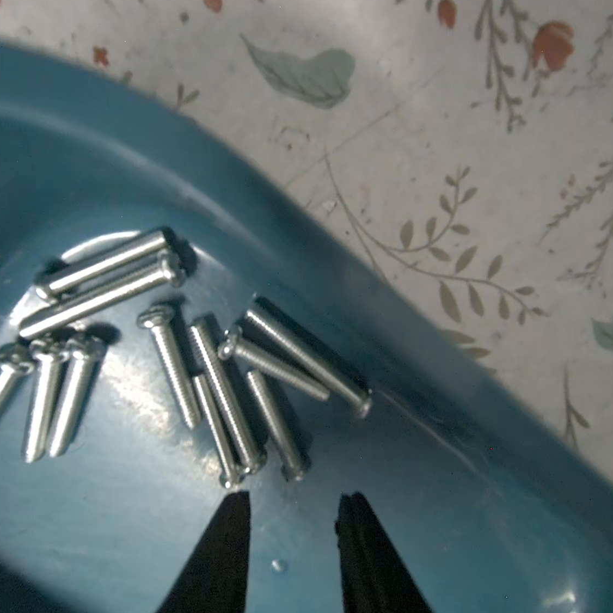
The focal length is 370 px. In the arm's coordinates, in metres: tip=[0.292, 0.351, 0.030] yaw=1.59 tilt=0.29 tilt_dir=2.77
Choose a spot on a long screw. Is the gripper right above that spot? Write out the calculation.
Long screw: pixel (360, 399)
Going straight down, the gripper lands at: (297, 470)
Offset right in the image ≈ 0.018 m
Offset up in the image ≈ 0.022 m
Image right, in the arm's axes = (cos(yaw), sin(yaw)) = (cos(1.59), sin(1.59)) = (-0.019, 1.000)
Image up, in the arm's axes = (-sin(yaw), cos(yaw)) = (-1.000, -0.019)
Move = offset right × image right + offset up × image up = 0.018 × (-0.019, 1.000) + 0.022 × (-1.000, -0.019) = (-0.022, 0.018) m
New position = tip + move = (0.292, 0.351) + (-0.022, 0.018) = (0.270, 0.369) m
Distance to move = √((-0.022)² + 0.018²) = 0.028 m
Lined up (within 0.02 m)? 0.028 ≥ 0.02, so no
